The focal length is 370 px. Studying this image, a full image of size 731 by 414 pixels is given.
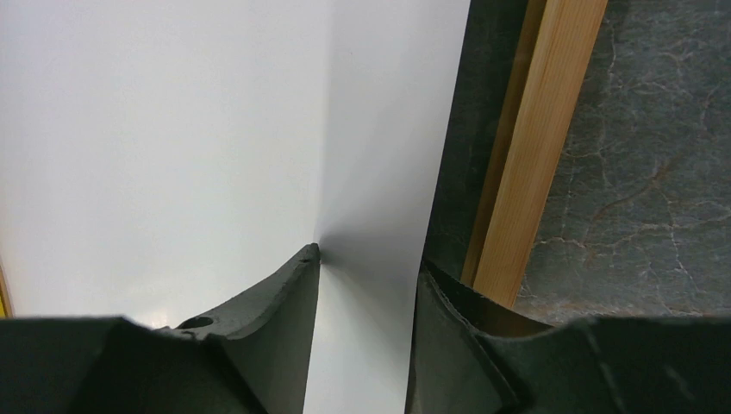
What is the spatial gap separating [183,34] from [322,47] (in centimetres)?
6.8

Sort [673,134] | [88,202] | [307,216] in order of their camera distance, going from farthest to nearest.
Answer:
[88,202], [307,216], [673,134]

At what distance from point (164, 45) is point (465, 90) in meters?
0.133

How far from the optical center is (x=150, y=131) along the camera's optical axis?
0.596ft

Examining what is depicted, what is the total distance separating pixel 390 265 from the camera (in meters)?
0.151

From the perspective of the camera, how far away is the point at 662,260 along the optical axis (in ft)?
0.423

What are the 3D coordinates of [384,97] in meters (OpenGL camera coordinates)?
(0.008, 0.040, -0.135)

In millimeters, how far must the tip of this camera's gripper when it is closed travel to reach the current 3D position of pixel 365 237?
6

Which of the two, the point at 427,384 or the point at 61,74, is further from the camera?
the point at 61,74

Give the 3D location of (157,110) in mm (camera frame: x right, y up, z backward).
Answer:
(-99, 47, -176)

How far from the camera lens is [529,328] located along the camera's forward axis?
0.221ft

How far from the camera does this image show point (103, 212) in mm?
213

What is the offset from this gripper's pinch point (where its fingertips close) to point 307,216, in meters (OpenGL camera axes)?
(-0.023, 0.013, -0.011)

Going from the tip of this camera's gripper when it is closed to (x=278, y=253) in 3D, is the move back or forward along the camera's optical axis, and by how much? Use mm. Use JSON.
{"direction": "forward", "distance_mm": 24}

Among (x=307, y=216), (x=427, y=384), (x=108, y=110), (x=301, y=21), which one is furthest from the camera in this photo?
(x=108, y=110)

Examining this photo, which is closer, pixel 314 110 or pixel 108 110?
pixel 314 110

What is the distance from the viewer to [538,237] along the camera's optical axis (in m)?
0.141

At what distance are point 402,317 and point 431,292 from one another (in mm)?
67

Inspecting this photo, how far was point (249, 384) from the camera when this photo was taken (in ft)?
0.197

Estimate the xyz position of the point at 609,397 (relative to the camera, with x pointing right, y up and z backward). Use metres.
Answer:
(0.020, -0.016, -0.031)

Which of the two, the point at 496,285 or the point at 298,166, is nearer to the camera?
the point at 496,285

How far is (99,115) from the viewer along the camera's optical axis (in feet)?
0.626

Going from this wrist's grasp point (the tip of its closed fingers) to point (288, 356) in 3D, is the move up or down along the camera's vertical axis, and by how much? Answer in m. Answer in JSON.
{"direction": "down", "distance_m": 0.018}

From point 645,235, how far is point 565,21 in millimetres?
79

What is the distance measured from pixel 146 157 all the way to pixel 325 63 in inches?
4.33

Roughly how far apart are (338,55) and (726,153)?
0.131 meters

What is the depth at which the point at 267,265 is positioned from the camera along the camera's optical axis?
178 millimetres
